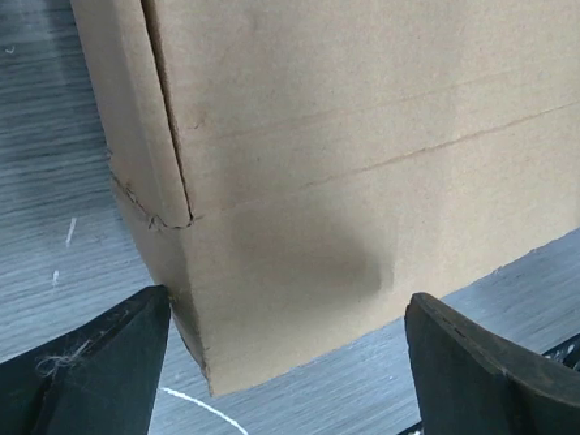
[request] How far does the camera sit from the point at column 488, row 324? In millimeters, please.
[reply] It's about 337 millimeters away.
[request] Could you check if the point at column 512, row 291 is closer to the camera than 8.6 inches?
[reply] Nope
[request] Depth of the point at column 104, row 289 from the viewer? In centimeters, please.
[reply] Looks like 18.3 centimeters.
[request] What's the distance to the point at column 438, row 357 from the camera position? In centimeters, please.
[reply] The point at column 438, row 357 sits about 11.4 centimeters away.
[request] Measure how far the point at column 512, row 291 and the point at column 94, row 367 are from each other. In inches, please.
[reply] I'd say 12.0 inches.
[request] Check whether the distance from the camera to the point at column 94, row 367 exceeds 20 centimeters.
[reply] Nope
